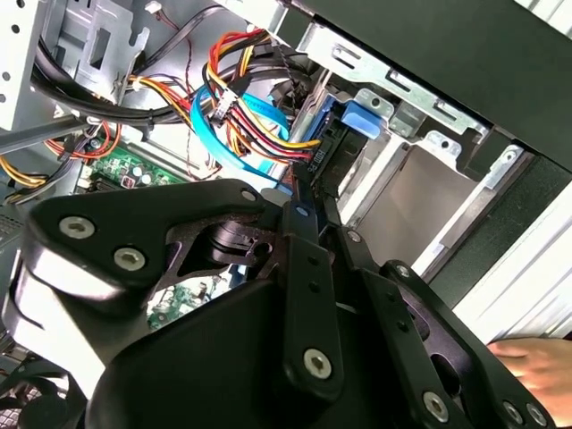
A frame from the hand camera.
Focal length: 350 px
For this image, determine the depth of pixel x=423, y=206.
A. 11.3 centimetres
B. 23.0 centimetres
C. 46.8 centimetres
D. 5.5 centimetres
B

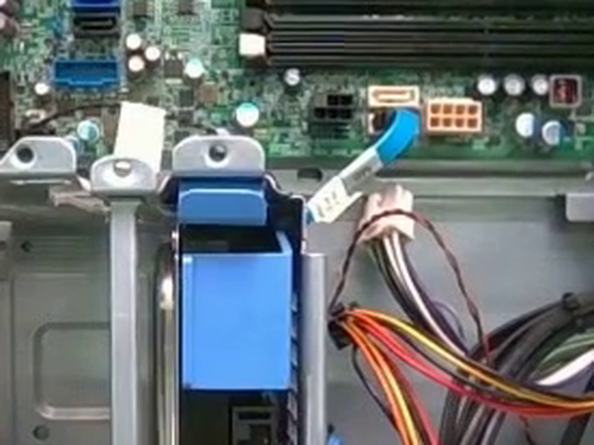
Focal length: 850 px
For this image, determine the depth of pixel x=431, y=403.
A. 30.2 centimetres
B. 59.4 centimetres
A

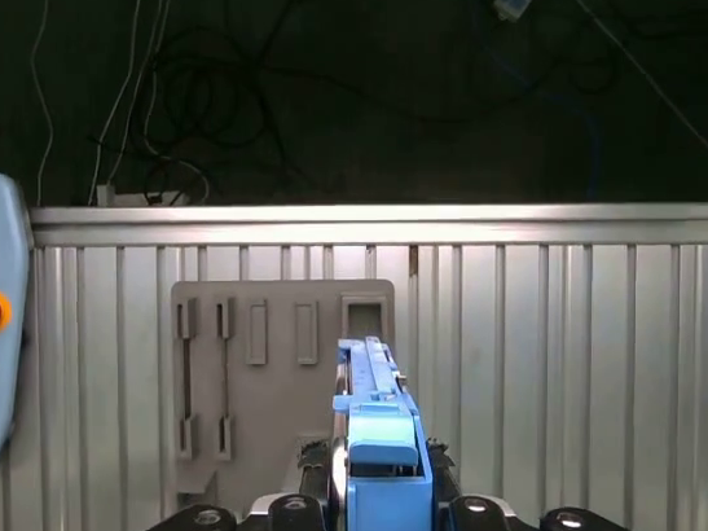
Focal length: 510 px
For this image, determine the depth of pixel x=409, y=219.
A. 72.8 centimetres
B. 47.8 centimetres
B

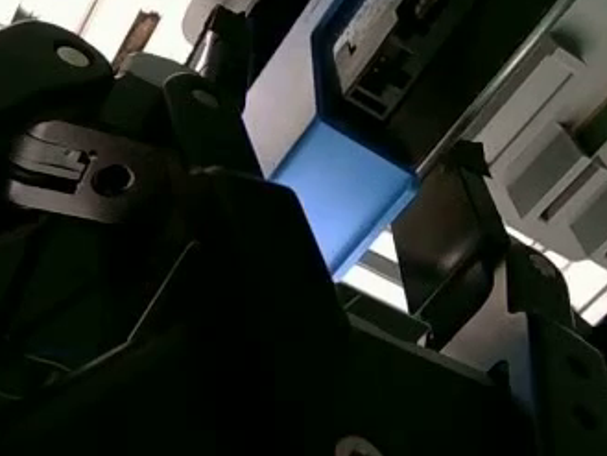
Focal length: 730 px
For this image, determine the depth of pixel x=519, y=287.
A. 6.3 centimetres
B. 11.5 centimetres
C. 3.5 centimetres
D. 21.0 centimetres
B

